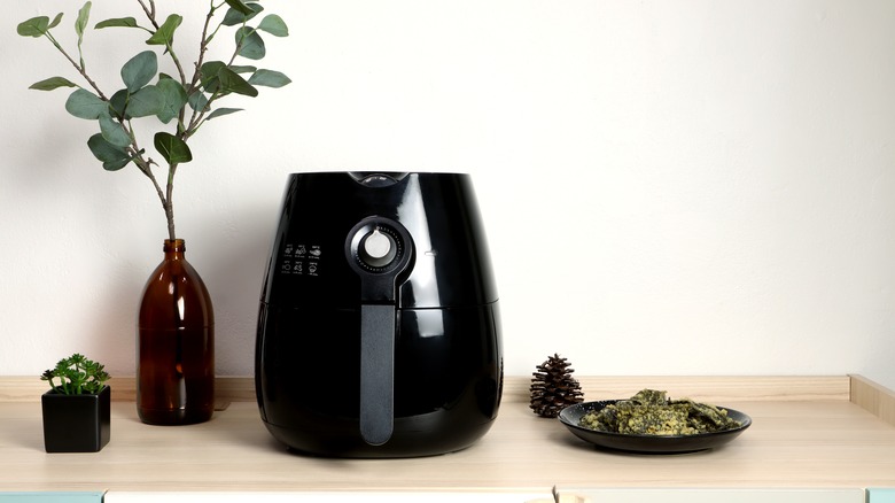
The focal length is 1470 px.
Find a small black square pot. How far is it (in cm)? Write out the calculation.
Position in the image: (76, 422)
Edge pixels: (44, 427), (110, 415)
Span in pixels = sqrt((110 - 44)**2 + (427 - 415)**2) = 67 px
Physical span ~ 7.6 cm
Distance from the camera = focal length * physical span / span in pixels = 1470 * 7.6 / 67 = 166.7 cm
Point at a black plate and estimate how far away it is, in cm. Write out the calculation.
Position in the image: (648, 441)
Edge pixels: (559, 418), (747, 427)
Span in pixels = sqrt((747 - 559)**2 + (427 - 418)**2) = 188 px
Physical span ~ 20.6 cm
Distance from the camera = focal length * physical span / span in pixels = 1470 * 20.6 / 188 = 161.1 cm
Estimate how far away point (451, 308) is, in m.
1.608
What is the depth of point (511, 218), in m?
1.973
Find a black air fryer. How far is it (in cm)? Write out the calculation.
Position in the image: (379, 317)
Edge pixels: (374, 455), (381, 175)
Span in pixels = sqrt((381 - 374)**2 + (455 - 175)**2) = 280 px
Physical span ~ 30.3 cm
Distance from the camera = focal length * physical span / span in pixels = 1470 * 30.3 / 280 = 159.1 cm
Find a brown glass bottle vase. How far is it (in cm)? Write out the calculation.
Position in the image: (176, 345)
Edge pixels: (173, 423), (178, 239)
Span in pixels = sqrt((178 - 173)**2 + (423 - 239)**2) = 184 px
Physical span ~ 22.6 cm
Distance from the camera = focal length * physical span / span in pixels = 1470 * 22.6 / 184 = 180.6 cm
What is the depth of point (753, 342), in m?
1.986
